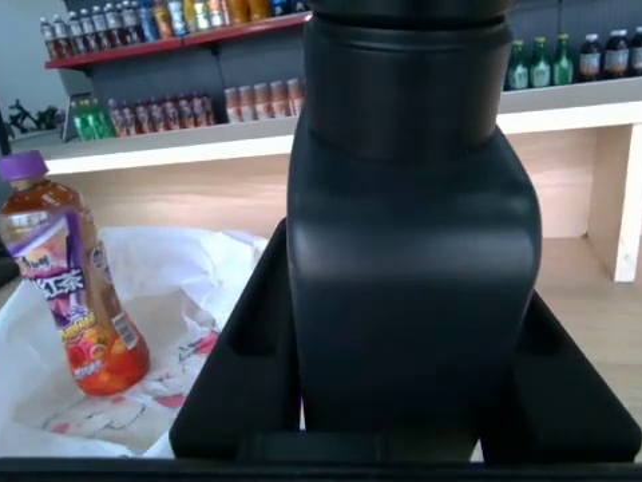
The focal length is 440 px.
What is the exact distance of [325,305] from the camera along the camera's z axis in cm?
6.6

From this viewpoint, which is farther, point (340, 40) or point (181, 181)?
point (181, 181)

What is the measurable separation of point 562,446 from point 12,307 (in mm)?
438

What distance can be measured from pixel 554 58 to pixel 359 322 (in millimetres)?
1930

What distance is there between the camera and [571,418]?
6.7 centimetres

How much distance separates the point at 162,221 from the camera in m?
0.703

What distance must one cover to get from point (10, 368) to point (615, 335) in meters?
0.505

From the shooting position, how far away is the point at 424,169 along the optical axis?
0.065 m

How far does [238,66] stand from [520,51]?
119.5 centimetres

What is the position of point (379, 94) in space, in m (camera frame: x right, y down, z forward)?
(0.008, -0.020, 0.061)

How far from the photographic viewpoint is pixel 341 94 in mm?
64

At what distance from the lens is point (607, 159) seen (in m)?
0.424

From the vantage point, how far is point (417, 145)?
2.49 inches

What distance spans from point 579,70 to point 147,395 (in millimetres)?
1799

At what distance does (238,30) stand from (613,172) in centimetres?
168.0

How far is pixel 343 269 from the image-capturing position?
0.062m

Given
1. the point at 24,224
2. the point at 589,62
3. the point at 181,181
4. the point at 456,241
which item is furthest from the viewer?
the point at 589,62

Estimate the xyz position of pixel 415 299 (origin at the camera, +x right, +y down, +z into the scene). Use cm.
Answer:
(1.4, 0.9, 6.4)

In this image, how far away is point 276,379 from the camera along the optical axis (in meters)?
0.076

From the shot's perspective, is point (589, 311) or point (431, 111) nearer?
point (431, 111)

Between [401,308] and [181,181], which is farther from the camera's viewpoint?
[181,181]

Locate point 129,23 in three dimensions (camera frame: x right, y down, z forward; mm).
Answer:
(-787, -897, 1859)

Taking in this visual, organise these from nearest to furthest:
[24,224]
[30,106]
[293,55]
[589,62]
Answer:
1. [24,224]
2. [589,62]
3. [293,55]
4. [30,106]
